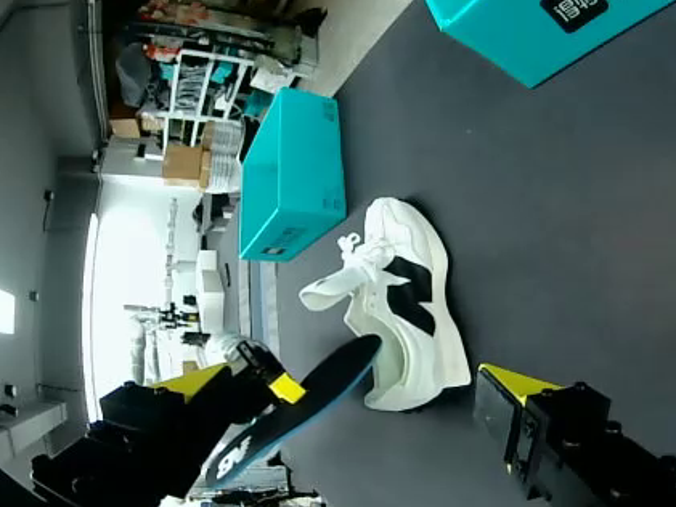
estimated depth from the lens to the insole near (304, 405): 0.33 meters
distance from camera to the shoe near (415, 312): 0.37 meters
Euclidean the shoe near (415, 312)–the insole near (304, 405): 0.16 meters
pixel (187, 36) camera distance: 2.53 meters
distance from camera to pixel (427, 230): 0.43 meters
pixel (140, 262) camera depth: 4.24 meters
